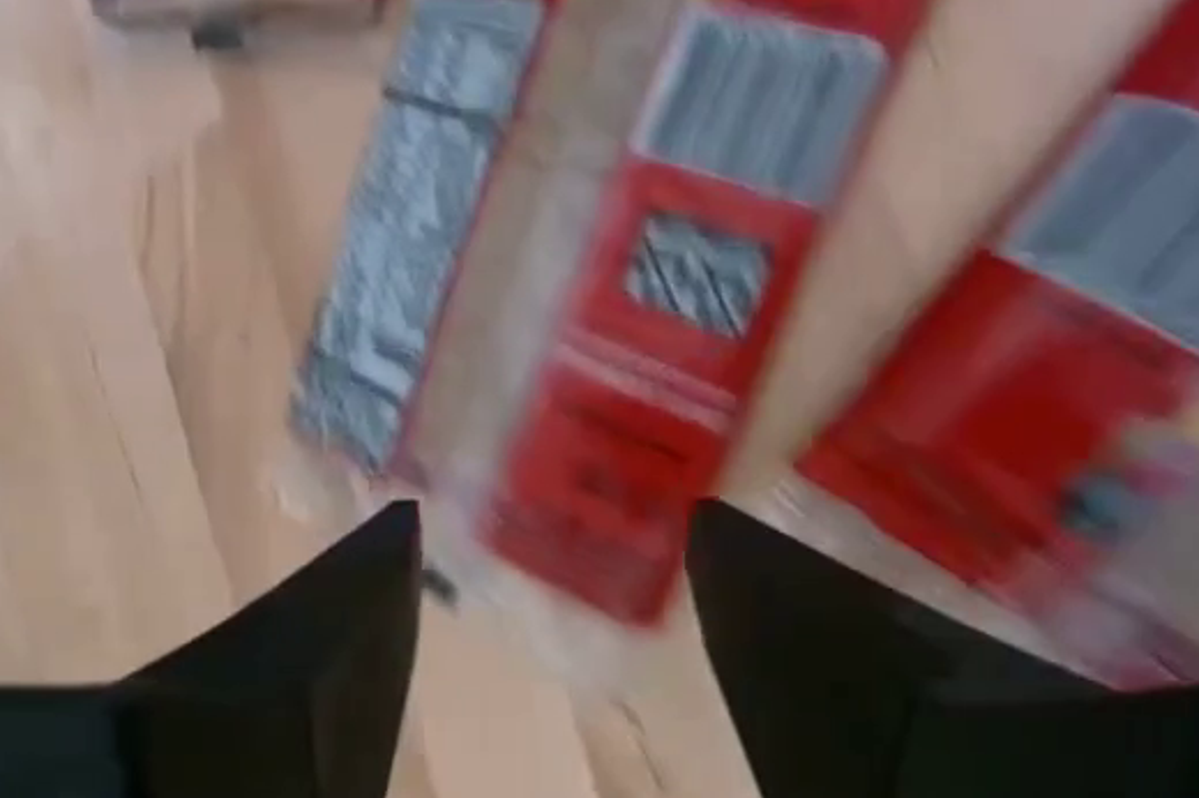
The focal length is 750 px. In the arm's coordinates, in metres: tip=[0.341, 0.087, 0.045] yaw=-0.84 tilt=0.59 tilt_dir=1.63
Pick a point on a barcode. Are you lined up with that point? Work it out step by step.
Barcode: at (1126, 229)
Spot straight below the gripper: (649, 493)
Offset right in the image ≈ 0.073 m
Offset up in the image ≈ 0.044 m
Image right, in the arm's axes = (cos(yaw), sin(yaw)) = (cos(-0.84), sin(-0.84)) = (0.667, -0.745)
Image up, in the arm's axes = (-sin(yaw), cos(yaw)) = (0.745, 0.667)
Move = offset right · image right + offset up · image up = 0.073 · (0.667, -0.745) + 0.044 · (0.745, 0.667) = (0.081, -0.025) m
Goal = tip + move = (0.341, 0.087) + (0.081, -0.025) = (0.422, 0.062) m
Distance to move = √(0.081² + (-0.025)²) = 0.085 m
Lined up (within 0.02 m)? 0.085 ≥ 0.02, so no
